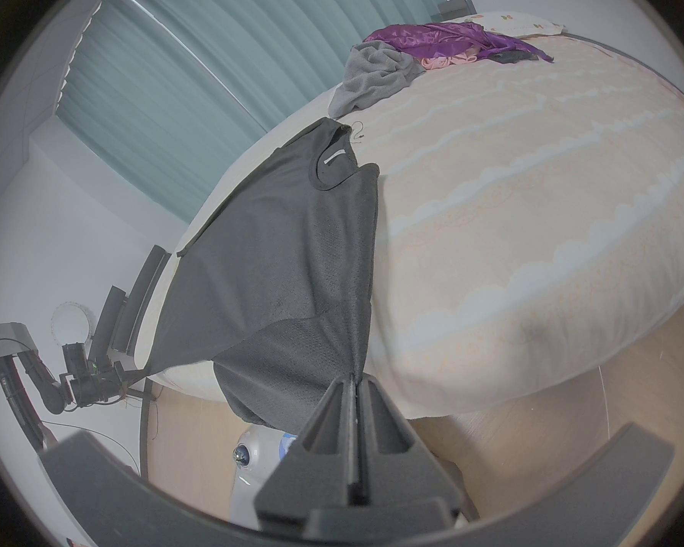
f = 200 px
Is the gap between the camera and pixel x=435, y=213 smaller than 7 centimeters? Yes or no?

no

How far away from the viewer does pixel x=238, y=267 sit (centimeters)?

Somewhere near 24.1 centimeters.

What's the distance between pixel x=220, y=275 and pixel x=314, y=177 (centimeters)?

About 19.1 centimeters.

